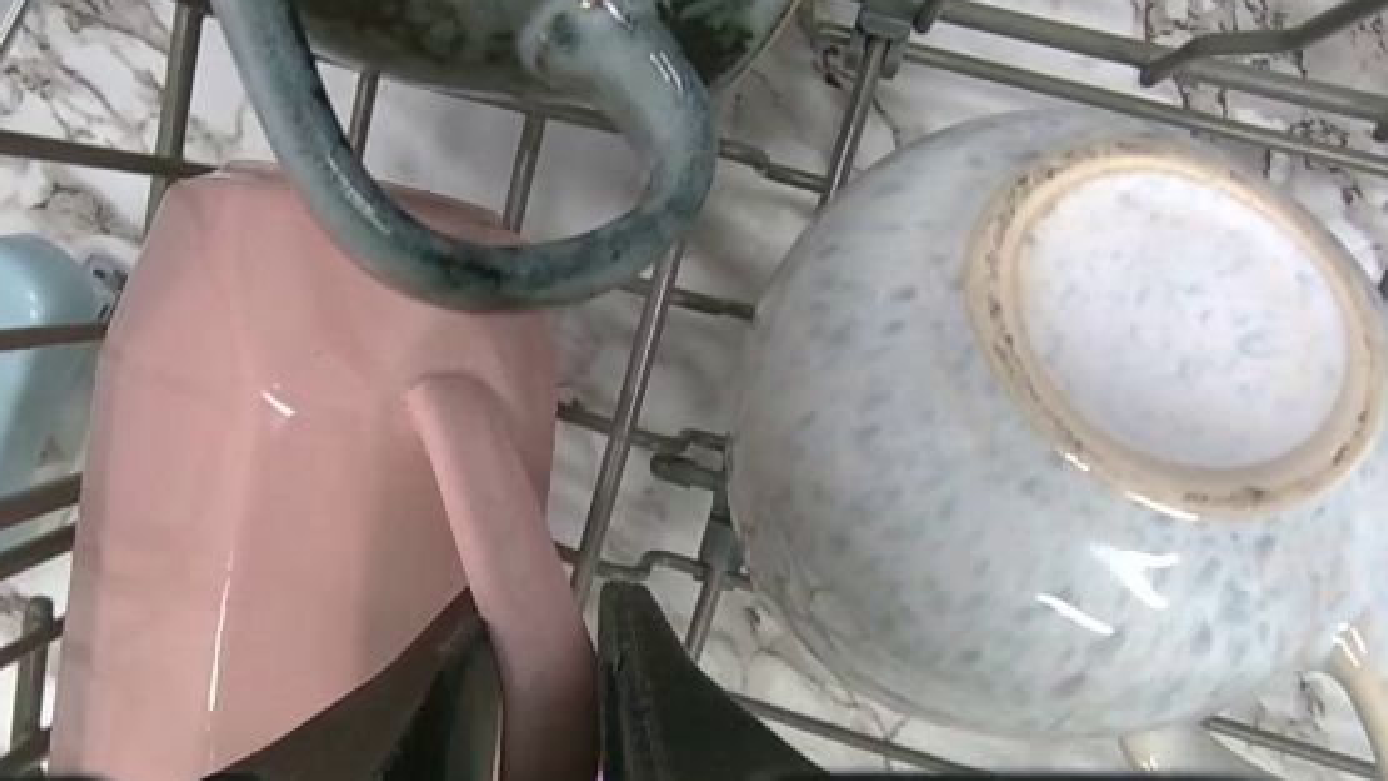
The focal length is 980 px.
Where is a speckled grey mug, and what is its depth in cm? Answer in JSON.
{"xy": [1059, 446], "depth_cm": 11.7}
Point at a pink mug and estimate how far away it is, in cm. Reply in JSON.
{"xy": [321, 456], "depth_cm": 13.8}
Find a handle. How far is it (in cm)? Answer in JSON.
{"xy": [526, 602], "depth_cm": 11.8}
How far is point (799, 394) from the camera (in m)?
0.135
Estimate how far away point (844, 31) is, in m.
0.203
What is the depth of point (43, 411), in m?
0.243
